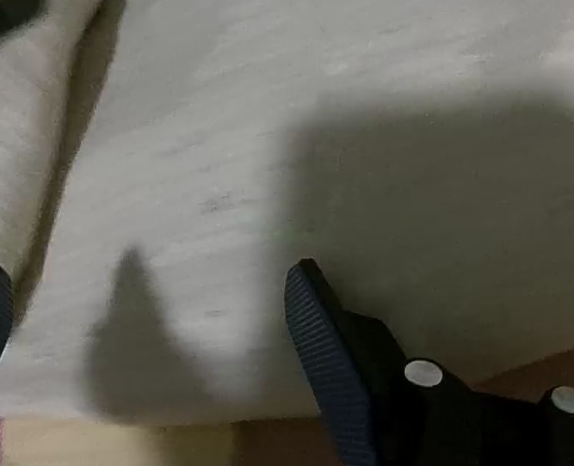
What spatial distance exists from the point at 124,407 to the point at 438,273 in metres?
0.096

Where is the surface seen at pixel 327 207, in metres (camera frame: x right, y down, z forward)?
(0.011, -0.007, 0.143)

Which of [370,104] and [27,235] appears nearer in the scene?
[370,104]

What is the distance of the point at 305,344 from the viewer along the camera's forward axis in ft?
0.357

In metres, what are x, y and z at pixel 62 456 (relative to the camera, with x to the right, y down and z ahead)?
(-0.069, 0.078, 0.156)

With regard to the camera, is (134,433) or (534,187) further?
(134,433)

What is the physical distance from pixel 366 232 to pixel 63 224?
0.125 m

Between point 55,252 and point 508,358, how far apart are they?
0.537ft

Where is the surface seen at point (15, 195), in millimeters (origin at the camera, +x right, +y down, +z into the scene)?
(-101, -12, 179)

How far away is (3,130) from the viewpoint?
0.174m

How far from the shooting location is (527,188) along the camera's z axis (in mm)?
116

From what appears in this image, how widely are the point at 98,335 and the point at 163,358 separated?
0.031 meters

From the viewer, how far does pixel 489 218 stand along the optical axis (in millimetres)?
119

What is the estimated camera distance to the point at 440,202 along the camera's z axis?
127 millimetres

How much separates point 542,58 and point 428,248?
0.192 feet

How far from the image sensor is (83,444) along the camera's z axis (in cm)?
15.4

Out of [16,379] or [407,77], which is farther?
[16,379]

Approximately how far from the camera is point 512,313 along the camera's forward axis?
0.361ft

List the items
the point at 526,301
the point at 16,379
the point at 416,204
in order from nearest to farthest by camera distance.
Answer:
the point at 526,301, the point at 416,204, the point at 16,379

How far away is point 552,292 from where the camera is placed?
0.106 metres

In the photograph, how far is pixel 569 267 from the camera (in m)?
0.106

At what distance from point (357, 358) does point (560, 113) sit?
3.09 inches

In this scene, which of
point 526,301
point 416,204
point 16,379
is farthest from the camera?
point 16,379
